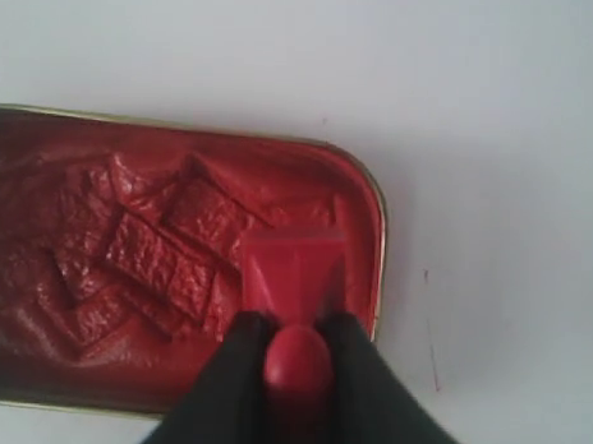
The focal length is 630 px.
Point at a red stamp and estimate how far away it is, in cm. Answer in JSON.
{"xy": [293, 278], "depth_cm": 11.0}
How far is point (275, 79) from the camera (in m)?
0.20
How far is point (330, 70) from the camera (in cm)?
20.0
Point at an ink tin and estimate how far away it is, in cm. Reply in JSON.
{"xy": [79, 264], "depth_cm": 18.7}
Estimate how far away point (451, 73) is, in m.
0.20
